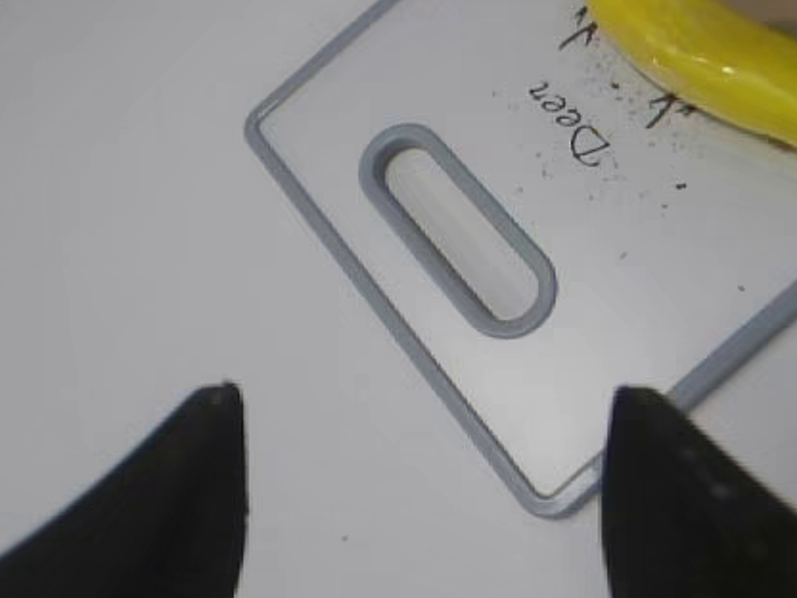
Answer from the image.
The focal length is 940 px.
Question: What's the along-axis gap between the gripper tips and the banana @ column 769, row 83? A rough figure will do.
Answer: Roughly 9 inches.

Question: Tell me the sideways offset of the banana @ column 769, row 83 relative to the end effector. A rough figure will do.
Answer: 5 inches right.

